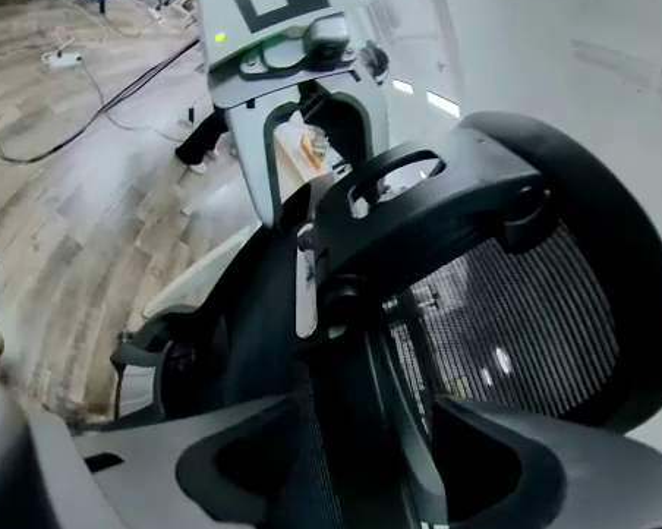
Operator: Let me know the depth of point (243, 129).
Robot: Roughly 15.9 centimeters from the viewpoint.
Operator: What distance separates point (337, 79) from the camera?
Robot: Looks like 16.6 centimeters.
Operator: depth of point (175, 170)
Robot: About 157.2 centimeters from the camera.
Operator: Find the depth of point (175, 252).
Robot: Maybe 138.5 centimeters.
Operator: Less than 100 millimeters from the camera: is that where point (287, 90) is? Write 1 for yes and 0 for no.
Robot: 0
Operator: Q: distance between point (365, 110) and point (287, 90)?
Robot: It's about 6.7 centimeters.
